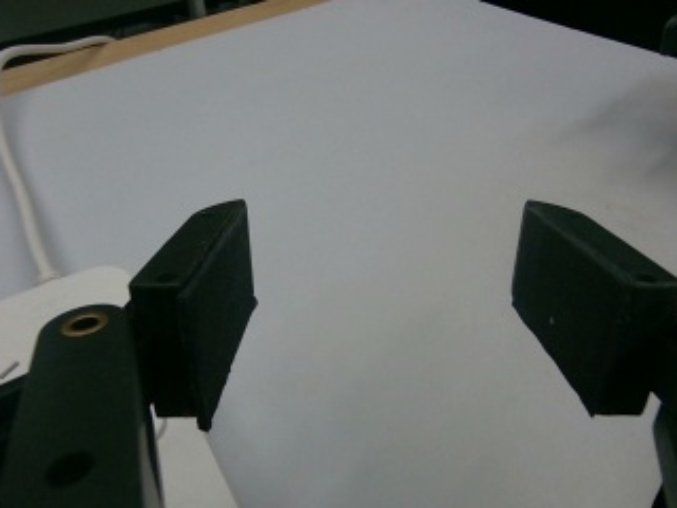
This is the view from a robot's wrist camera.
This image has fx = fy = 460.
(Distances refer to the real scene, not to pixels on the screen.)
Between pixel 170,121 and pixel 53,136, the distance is 0.087 m.
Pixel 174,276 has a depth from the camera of 0.075 m.
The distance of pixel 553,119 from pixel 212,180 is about 0.296 m.
